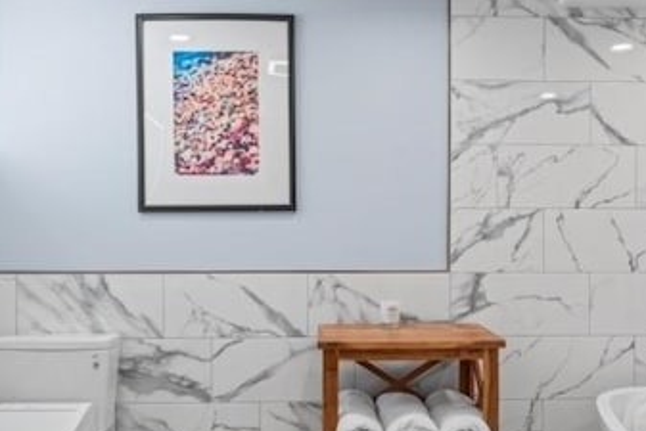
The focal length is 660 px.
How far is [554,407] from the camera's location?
106 inches

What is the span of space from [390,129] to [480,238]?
60cm

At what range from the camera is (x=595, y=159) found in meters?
2.75

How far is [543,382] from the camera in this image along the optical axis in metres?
2.70

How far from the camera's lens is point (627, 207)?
274 cm

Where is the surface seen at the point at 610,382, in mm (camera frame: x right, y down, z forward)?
(1221, 707, 2697)

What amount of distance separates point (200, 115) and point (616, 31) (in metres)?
1.78

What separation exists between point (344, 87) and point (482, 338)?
1.18 m

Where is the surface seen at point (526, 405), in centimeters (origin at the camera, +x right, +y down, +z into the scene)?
(86, 80, 269)

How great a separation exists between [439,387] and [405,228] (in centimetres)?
68

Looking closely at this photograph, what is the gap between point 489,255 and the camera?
2.73 m

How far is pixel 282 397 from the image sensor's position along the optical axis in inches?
107

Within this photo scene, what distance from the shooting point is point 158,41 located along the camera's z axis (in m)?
2.78

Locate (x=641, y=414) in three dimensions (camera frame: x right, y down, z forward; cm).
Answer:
(122, 76, 243)

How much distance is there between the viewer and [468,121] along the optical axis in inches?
109

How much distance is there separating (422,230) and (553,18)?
3.45 feet

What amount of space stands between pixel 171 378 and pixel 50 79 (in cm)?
133

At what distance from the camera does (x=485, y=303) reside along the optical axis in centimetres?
273
